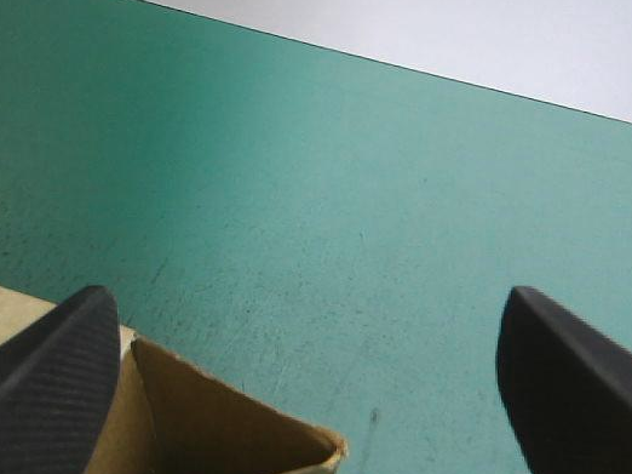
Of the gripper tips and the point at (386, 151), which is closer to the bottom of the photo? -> The gripper tips
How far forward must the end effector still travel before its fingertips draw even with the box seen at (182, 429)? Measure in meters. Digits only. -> 0.136
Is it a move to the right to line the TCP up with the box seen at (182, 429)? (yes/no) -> No
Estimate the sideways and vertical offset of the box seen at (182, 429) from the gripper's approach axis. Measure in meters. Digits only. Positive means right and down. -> -0.062, 0.158
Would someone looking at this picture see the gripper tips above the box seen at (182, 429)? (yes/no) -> Yes
